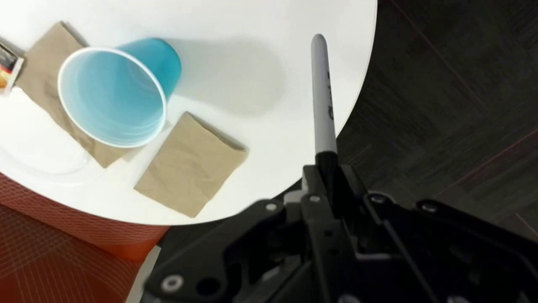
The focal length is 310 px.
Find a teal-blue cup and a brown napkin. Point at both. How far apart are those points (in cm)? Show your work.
Teal-blue cup: pixel (119, 94), depth ≈ 34.2 cm
Brown napkin: pixel (191, 166), depth ≈ 45.6 cm
Difference across the image ≈ 9.7 cm
Depth difference = 45.6 - 34.2 = 11.4 cm
Straight-line distance = √(difference across the image² + depth difference²) = √(9.7² + 11.4²) = 15.0 cm
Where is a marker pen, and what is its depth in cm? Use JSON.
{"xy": [323, 94], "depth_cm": 18.4}
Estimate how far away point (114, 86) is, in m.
0.340
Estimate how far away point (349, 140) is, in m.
1.261
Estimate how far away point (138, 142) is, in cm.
30.7
